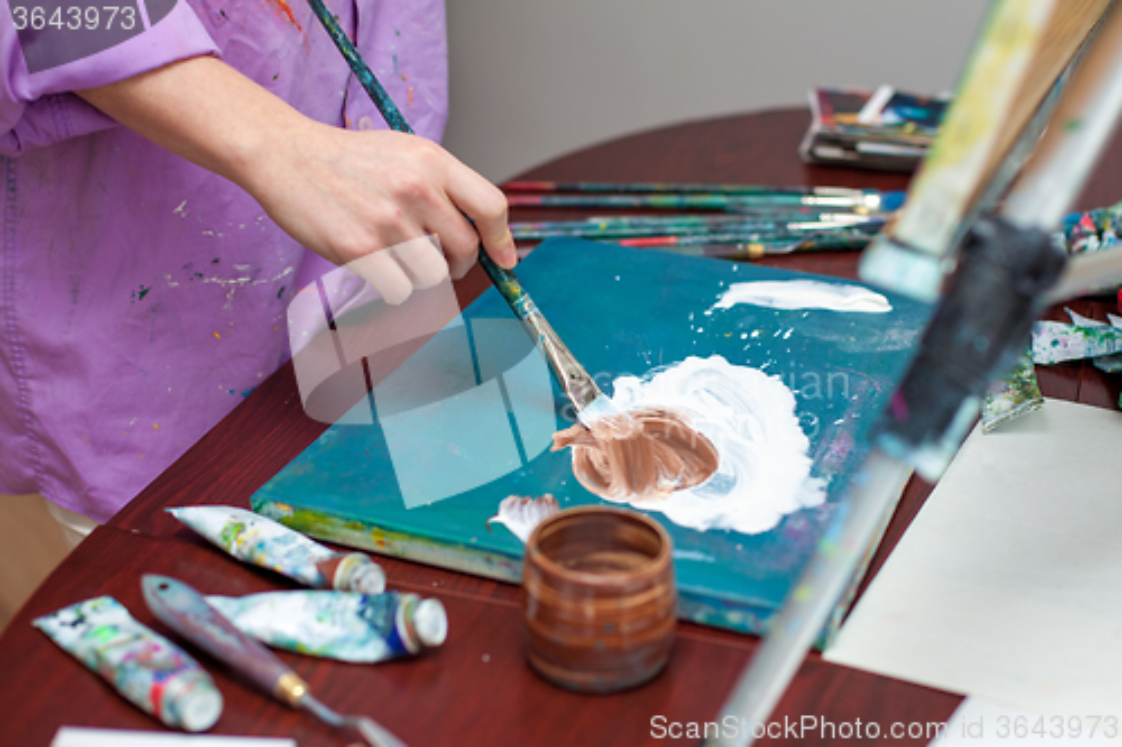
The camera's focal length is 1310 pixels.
From where this photo was taken, how far away is the teal palette seen at x=514, y=420?
Answer: Looks like 29.4 inches.
What is the depth value of the brush holder seen at x=598, y=600?
Answer: About 22.1 inches from the camera.
Farther one, the paint tube seen at x=339, y=622 or pixel x=138, y=180?
Answer: My answer is pixel x=138, y=180.
Can you tell how far pixel x=411, y=234 is from the camera?
Answer: Depth: 29.4 inches.
